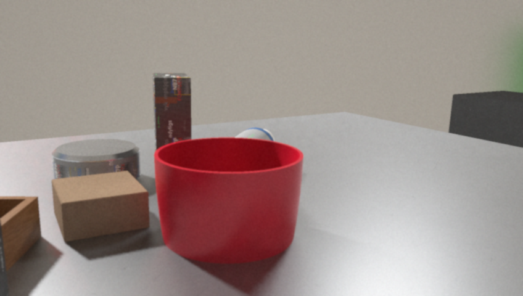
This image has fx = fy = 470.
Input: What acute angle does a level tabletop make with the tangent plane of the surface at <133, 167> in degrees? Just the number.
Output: 90
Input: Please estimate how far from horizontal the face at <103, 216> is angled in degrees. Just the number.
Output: 90
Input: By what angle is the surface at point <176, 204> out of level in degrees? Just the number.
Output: 87
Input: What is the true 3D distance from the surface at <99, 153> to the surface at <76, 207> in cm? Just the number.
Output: 12.3
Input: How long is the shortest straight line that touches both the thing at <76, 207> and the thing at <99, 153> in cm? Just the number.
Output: 4.0
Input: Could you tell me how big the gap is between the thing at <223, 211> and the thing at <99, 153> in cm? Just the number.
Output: 9.8
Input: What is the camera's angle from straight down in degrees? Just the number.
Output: 77
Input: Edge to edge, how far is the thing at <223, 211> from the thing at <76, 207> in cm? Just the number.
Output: 1.0
